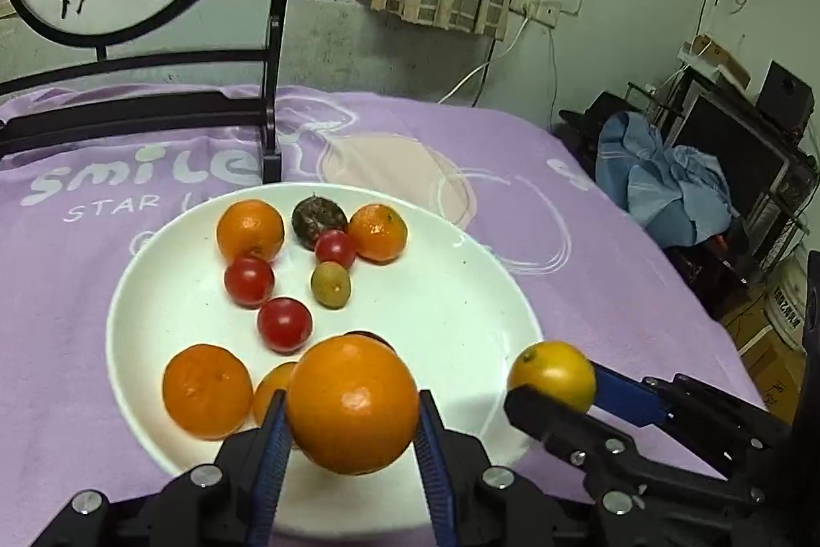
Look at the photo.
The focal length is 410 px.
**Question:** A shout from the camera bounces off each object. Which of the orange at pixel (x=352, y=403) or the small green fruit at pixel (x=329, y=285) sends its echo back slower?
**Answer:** the small green fruit

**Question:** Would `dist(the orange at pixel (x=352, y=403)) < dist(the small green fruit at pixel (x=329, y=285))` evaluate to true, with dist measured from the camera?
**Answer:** yes

